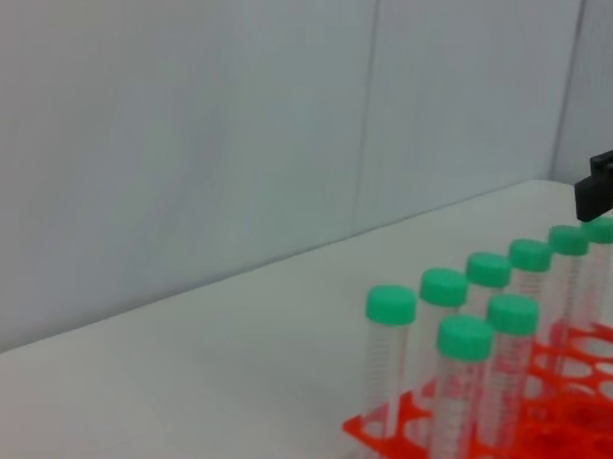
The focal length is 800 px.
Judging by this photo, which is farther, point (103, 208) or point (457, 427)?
point (103, 208)

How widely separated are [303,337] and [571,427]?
218 mm

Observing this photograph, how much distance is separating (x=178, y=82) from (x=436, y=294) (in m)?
0.279

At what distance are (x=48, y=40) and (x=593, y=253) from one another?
335 mm

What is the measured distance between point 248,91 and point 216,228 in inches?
4.26

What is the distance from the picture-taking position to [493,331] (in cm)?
31.5

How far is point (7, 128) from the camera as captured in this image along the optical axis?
0.470 meters

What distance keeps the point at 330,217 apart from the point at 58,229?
0.282 m

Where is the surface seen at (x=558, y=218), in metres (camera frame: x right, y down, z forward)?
(0.264, -0.011, 0.869)

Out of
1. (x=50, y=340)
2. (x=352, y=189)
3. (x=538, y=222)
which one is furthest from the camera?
(x=538, y=222)

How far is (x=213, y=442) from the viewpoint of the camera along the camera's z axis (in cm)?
43.1

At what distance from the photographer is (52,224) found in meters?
0.513

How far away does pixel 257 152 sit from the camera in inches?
25.10

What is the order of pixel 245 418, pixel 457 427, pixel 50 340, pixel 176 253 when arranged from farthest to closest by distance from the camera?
1. pixel 176 253
2. pixel 50 340
3. pixel 245 418
4. pixel 457 427

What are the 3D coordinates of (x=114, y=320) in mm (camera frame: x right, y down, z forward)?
(-134, 64, 557)

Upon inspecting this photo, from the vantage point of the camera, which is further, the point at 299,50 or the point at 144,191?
the point at 299,50

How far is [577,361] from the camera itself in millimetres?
449

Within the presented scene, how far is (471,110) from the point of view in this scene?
2.801ft

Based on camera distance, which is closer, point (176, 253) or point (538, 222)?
point (176, 253)

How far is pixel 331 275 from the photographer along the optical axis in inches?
26.27

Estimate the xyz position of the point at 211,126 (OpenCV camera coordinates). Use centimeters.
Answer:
(-7.0, -7.6, 59.1)

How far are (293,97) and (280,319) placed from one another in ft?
0.603

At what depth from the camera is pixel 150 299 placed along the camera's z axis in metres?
0.597
